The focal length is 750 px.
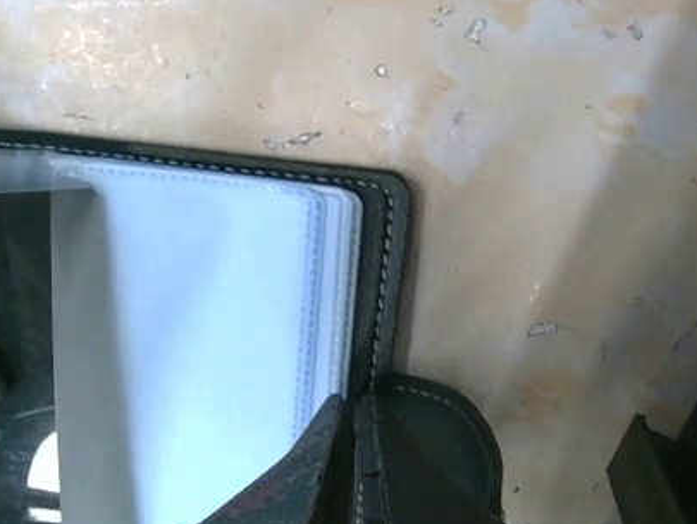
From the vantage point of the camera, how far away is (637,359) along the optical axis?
0.480 feet

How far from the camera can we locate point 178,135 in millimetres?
153

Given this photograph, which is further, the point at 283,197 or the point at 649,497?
the point at 283,197

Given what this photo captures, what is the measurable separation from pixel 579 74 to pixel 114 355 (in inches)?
4.38

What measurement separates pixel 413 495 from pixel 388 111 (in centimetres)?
7.9

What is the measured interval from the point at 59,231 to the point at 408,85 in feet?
0.256

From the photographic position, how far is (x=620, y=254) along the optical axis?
0.143 metres

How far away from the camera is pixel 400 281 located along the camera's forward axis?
0.490 feet

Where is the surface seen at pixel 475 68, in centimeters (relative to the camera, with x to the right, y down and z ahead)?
(2.4, -3.6, 14.0)

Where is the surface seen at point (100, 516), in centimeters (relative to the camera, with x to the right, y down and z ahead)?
(-5.8, 6.0, 17.3)

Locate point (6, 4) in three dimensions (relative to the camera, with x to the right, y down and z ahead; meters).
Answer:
(-0.068, -0.051, 0.153)

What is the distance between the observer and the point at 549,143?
0.461 ft

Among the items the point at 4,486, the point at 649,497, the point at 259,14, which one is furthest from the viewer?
the point at 4,486

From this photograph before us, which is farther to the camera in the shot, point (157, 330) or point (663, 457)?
point (157, 330)

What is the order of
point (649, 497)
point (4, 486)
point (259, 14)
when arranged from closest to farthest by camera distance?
1. point (649, 497)
2. point (259, 14)
3. point (4, 486)

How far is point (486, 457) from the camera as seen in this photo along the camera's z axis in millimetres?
154

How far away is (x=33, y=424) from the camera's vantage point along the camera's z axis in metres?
0.166

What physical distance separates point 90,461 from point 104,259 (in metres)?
0.047

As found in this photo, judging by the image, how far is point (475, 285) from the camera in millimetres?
149

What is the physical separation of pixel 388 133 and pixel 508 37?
2.8 cm

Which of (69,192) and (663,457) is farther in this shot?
(69,192)

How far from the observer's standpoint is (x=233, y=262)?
6.05 inches

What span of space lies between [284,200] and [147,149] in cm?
3.1
